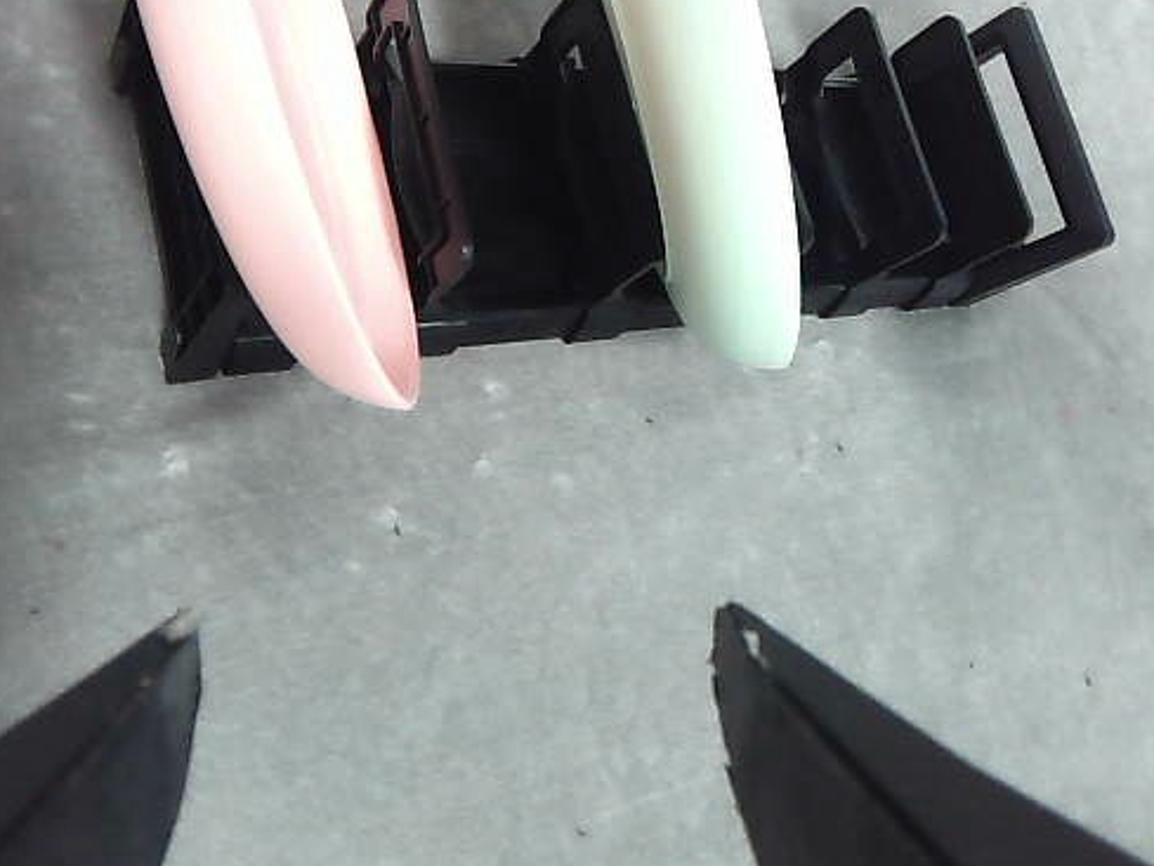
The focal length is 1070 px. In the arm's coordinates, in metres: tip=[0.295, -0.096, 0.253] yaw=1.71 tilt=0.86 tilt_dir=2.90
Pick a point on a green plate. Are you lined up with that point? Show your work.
Green plate: at (690, 79)
Going straight down, the gripper lands at: (156, 787)
Gap right in the picture ≈ 0.099 m
Gap up in the picture ≈ 0.170 m
Picture right, in the arm's axes = (cos(yaw), sin(yaw)) = (cos(1.71), sin(1.71)) = (-0.139, 0.990)
Picture up, in the arm's axes = (-sin(yaw), cos(yaw)) = (-0.990, -0.139)
Move = gap right × picture right + gap up × picture up = 0.099 × (-0.139, 0.990) + 0.170 × (-0.990, -0.139) = (-0.182, 0.074) m
Goal = tip + move = (0.295, -0.096) + (-0.182, 0.074) = (0.113, -0.022) m
Distance to move = √((-0.182)² + 0.074²) = 0.196 m
Lined up (within 0.02 m)? 0.196 ≥ 0.02, so no
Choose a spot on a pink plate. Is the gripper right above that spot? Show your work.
Pink plate: at (265, 102)
Going straight down, the gripper lands at: (156, 787)
Gap right in the picture ≈ -0.017 m, ignoring height (the point only appears right of the landing spot because of the viewpoint)
Gap up in the picture ≈ 0.117 m
Picture right, in the arm's axes = (cos(yaw), sin(yaw)) = (cos(1.71), sin(1.71)) = (-0.139, 0.990)
Picture up, in the arm's axes = (-sin(yaw), cos(yaw)) = (-0.990, -0.139)
Move = gap right × picture right + gap up × picture up = -0.017 × (-0.139, 0.990) + 0.117 × (-0.990, -0.139) = (-0.113, -0.033) m
Goal = tip + move = (0.295, -0.096) + (-0.113, -0.033) = (0.182, -0.129) m
Distance to move = √((-0.113)² + (-0.033)²) = 0.118 m
Lined up (within 0.02 m)? 0.118 ≥ 0.02, so no
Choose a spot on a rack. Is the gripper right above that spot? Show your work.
Rack: at (513, 220)
Going straight down, the gripper lands at: (156, 787)
Gap right in the picture ≈ 0.110 m
Gap up in the picture ≈ 0.208 m
Picture right, in the arm's axes = (cos(yaw), sin(yaw)) = (cos(1.71), sin(1.71)) = (-0.139, 0.990)
Picture up, in the arm's axes = (-sin(yaw), cos(yaw)) = (-0.990, -0.139)
Move = gap right × picture right + gap up × picture up = 0.110 × (-0.139, 0.990) + 0.208 × (-0.990, -0.139) = (-0.221, 0.080) m
Goal = tip + move = (0.295, -0.096) + (-0.221, 0.080) = (0.074, -0.016) m
Distance to move = √((-0.221)² + 0.080²) = 0.235 m
Lined up (within 0.02 m)? 0.235 ≥ 0.02, so no
